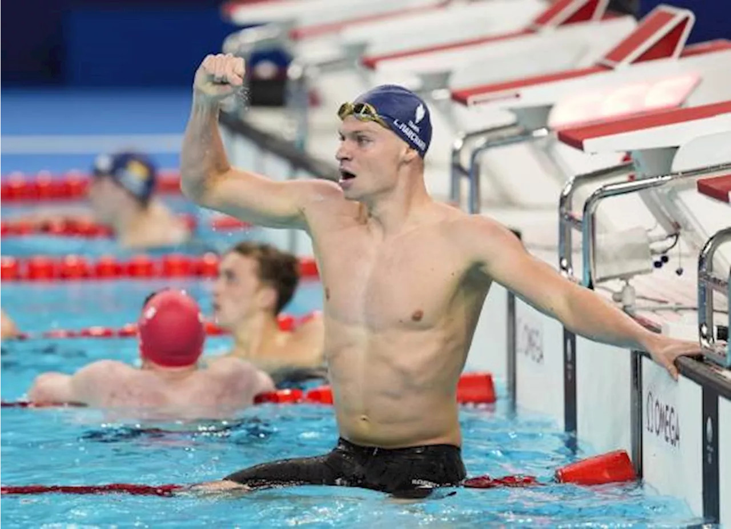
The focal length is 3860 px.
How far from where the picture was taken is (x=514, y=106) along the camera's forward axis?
47.5ft

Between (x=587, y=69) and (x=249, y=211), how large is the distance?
5321 millimetres

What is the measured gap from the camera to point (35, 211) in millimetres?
23703

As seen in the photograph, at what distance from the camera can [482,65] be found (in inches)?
683

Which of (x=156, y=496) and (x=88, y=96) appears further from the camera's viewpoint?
(x=88, y=96)

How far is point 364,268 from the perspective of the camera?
9773mm

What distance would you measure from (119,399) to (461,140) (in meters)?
2.84

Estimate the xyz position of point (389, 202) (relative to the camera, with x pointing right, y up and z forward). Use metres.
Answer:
(0.06, 0.16, 9.70)

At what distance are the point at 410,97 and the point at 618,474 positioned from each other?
125cm

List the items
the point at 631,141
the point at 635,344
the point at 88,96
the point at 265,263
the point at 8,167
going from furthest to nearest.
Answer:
the point at 88,96 > the point at 8,167 > the point at 265,263 > the point at 631,141 > the point at 635,344

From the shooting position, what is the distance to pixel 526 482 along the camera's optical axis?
10.2 m

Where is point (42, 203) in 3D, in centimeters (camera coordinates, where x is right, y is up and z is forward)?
(-202, 38, 2417)

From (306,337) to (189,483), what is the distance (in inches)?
139

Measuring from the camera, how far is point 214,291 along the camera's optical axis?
13.7 m

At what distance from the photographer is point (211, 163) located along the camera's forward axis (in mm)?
10039

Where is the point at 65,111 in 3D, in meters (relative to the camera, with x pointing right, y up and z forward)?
(-2.73, 1.39, 35.12)

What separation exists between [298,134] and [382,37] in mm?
749

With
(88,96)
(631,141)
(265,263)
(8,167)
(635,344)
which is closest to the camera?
(635,344)

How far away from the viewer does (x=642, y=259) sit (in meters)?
11.3

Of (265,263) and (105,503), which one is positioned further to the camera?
(265,263)

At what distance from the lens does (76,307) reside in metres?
17.2

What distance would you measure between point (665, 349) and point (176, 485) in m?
1.39

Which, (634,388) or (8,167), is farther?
(8,167)
